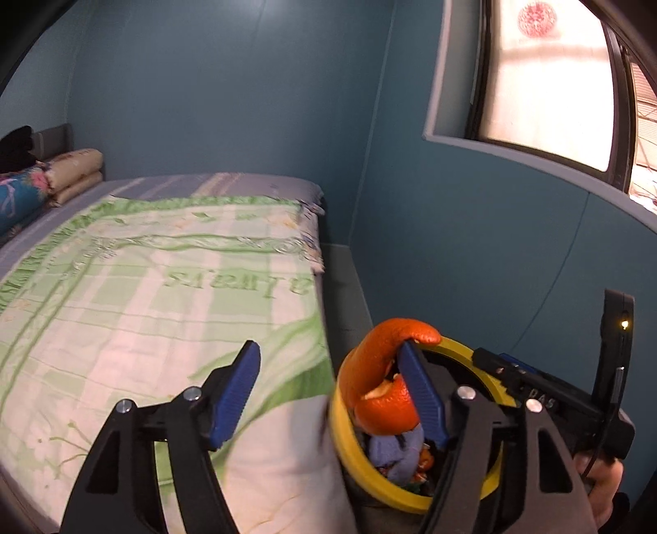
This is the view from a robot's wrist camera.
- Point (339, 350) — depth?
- around 103.3cm
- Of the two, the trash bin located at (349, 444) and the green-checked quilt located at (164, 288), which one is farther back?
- the green-checked quilt
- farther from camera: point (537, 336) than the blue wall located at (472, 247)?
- no
